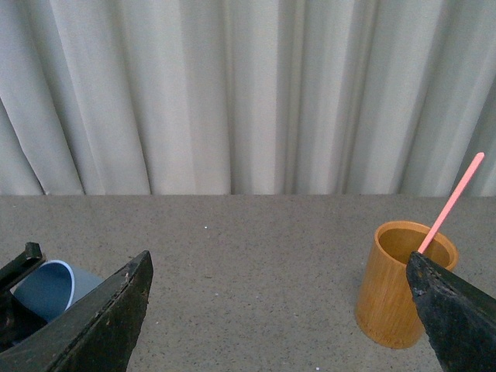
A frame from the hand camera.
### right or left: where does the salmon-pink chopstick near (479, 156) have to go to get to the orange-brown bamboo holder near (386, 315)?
left

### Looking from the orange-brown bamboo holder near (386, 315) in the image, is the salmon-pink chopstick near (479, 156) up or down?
up

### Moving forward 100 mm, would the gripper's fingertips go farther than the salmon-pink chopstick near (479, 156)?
no

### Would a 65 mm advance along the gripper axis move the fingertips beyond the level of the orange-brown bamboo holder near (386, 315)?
no

